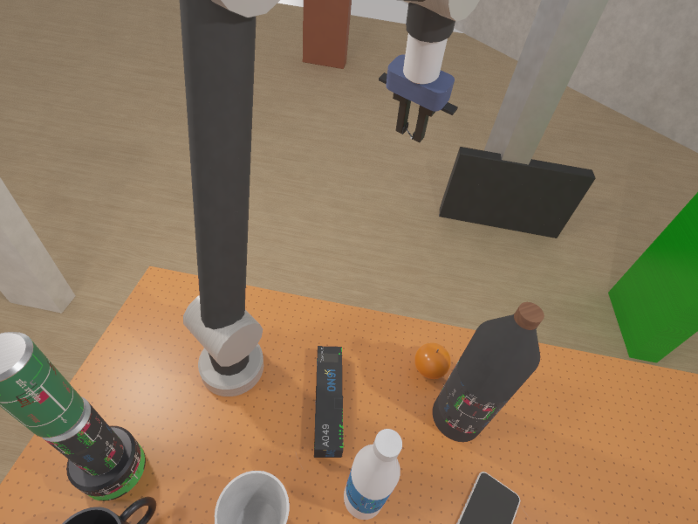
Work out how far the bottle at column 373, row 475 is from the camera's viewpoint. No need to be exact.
489 mm
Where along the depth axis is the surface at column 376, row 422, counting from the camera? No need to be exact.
704 mm
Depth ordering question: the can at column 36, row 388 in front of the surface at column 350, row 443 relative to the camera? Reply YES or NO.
YES
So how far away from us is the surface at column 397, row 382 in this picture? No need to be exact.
756 mm
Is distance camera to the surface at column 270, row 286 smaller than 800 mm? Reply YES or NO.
NO
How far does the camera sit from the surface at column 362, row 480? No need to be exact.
503 mm
